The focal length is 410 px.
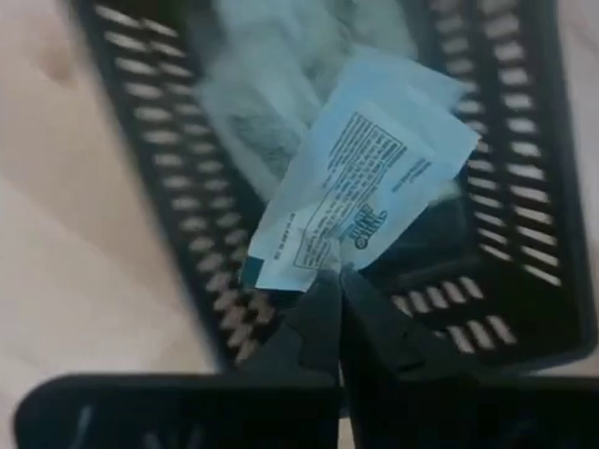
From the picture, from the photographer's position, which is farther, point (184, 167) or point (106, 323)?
point (106, 323)

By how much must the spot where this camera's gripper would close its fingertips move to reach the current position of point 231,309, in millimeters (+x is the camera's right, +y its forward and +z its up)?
(-32, 27, -10)

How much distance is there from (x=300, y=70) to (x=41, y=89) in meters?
0.102

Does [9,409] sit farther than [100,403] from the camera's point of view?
Yes

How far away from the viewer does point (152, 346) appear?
0.187 meters

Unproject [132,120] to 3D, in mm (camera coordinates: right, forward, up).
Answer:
(-45, 111, 28)

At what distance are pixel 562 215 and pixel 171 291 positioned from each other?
148 millimetres

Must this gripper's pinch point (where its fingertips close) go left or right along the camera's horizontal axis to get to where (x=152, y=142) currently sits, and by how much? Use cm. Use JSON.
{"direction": "left", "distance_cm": 5.2}

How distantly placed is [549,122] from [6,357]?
238 mm

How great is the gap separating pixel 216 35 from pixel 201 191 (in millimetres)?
56

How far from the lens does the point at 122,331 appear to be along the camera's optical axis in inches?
7.31

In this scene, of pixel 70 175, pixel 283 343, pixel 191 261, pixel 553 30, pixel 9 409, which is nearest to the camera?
pixel 283 343

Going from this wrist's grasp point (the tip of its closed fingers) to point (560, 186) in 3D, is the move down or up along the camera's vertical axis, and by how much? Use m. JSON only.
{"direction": "up", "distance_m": 0.029}

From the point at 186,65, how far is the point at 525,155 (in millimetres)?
115

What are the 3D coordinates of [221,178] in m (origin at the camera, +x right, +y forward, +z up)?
(-0.029, 0.152, 0.017)

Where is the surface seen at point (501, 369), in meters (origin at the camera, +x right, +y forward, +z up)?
(0.062, 0.125, -0.045)

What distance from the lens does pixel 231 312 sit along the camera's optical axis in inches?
5.36

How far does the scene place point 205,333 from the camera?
0.124m

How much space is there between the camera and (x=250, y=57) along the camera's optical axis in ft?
0.464

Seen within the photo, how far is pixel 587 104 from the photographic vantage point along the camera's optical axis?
0.155 m

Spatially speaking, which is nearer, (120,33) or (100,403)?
(100,403)

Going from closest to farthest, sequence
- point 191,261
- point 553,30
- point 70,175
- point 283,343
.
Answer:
point 283,343
point 553,30
point 191,261
point 70,175

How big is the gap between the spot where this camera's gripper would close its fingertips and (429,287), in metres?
0.070

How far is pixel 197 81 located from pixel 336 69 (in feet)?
0.163

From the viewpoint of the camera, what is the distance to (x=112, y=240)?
174 millimetres

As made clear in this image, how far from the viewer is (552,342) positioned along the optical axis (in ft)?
0.409

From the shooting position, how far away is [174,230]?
0.386 ft
